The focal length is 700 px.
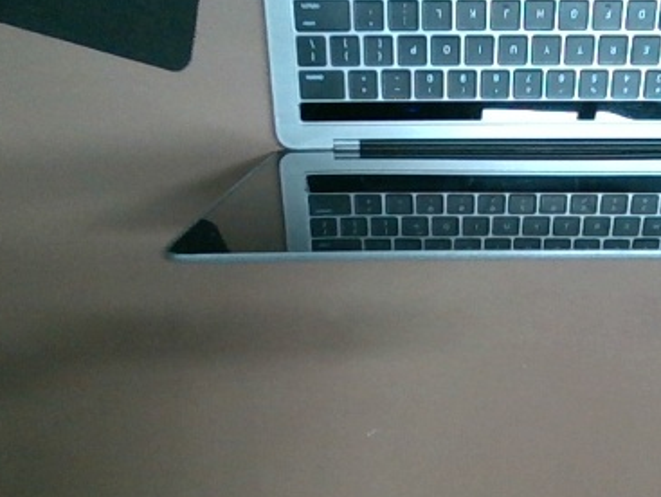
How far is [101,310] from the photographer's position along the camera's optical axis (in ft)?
1.585

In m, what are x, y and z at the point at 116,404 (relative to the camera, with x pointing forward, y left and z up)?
(0.505, 0.149, -0.111)

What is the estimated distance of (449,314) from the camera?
455 millimetres

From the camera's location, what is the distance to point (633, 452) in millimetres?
471

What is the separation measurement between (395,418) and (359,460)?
44mm

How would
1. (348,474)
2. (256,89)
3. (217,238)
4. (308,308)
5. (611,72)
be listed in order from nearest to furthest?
(217,238) → (611,72) → (256,89) → (308,308) → (348,474)

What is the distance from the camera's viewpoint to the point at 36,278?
481 mm

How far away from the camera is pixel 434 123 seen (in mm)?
413

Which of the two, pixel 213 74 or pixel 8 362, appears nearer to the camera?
pixel 213 74

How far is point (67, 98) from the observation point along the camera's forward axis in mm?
442

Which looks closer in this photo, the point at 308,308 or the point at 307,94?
the point at 307,94

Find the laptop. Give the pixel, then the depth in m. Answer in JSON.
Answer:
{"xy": [528, 22], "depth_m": 0.388}

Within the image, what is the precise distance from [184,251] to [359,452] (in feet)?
0.942

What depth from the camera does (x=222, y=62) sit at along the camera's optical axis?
0.424 meters

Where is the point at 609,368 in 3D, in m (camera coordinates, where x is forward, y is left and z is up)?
(0.454, -0.191, -0.082)

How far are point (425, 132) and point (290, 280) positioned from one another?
0.423ft

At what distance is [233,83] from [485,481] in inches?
12.69

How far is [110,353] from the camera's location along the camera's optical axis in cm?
49.3
